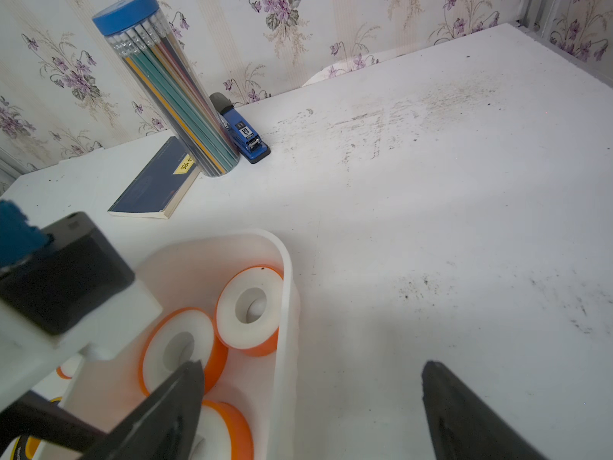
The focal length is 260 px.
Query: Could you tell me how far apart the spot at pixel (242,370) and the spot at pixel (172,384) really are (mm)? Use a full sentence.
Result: In the real scene, the spot at pixel (242,370) and the spot at pixel (172,384) are separated by 155 millimeters, point to point.
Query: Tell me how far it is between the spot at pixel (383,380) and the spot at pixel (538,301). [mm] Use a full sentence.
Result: The real-world distance between the spot at pixel (383,380) and the spot at pixel (538,301) is approximately 130 millimeters.
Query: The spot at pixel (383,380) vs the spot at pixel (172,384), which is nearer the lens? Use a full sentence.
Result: Of the two, the spot at pixel (383,380) and the spot at pixel (172,384), the one nearest the camera is the spot at pixel (172,384).
